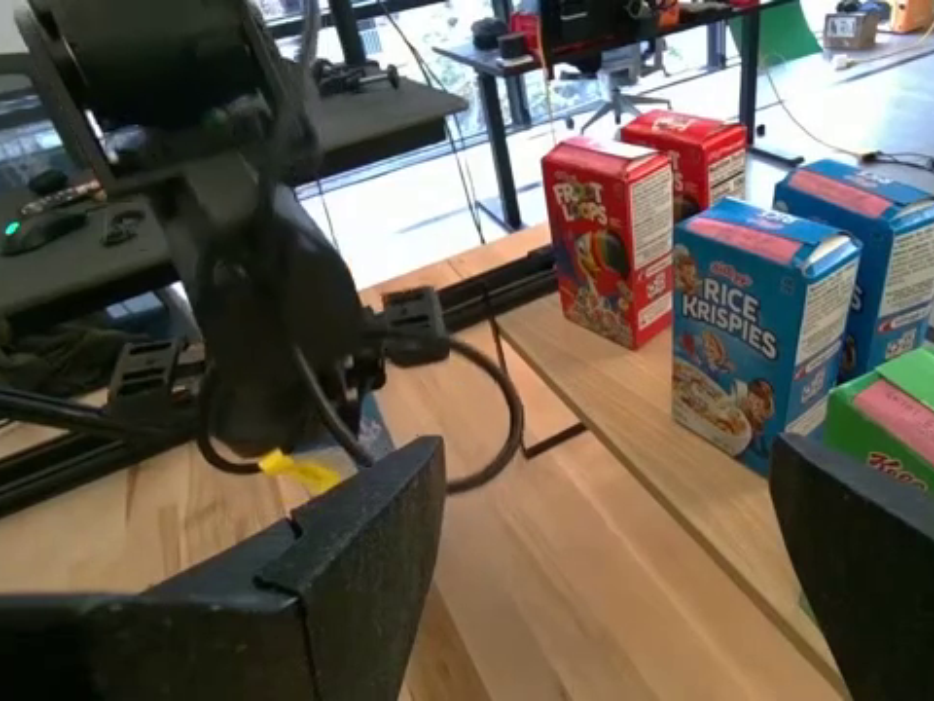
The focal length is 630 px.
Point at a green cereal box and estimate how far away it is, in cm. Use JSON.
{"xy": [925, 421], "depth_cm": 17.5}
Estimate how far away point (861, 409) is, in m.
0.188
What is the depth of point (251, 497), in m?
0.572
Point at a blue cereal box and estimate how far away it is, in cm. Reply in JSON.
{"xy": [765, 263], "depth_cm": 26.3}
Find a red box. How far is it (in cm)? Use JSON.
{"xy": [701, 143], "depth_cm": 38.6}
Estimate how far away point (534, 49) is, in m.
2.355
